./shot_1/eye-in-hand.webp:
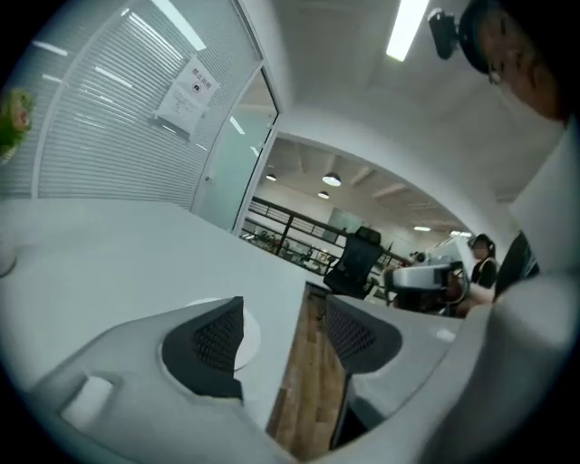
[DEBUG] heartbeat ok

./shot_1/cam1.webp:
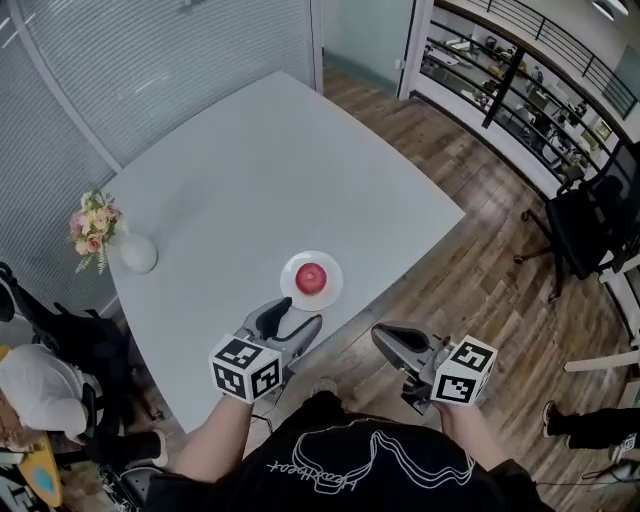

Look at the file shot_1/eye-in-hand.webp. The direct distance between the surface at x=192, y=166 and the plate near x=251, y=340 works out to 1.22 m.
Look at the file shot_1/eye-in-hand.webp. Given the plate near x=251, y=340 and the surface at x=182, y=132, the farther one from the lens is the surface at x=182, y=132.
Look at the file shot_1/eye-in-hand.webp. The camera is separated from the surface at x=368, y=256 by 1.64 m.
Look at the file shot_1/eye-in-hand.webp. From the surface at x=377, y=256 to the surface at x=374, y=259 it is 0.05 m.
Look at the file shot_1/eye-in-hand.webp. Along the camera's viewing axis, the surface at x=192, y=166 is 0.90 m out.
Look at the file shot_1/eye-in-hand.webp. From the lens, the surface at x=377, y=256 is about 1.59 m away.
